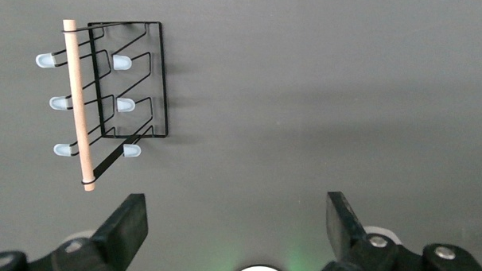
1. Move the end effector until it points at the rod at <69, 25> — how far in each direction, sideways and vertical?
1: right 19.0cm; up 12.4cm 2: left 19.0cm; down 12.4cm 3: right 19.0cm; down 12.4cm 4: left 19.0cm; up 12.4cm
4
2. At what distance from the camera does the rod at <69, 25> appear?
1: 17.8cm 2: 32.6cm 3: 9.8cm 4: 59.5cm
2
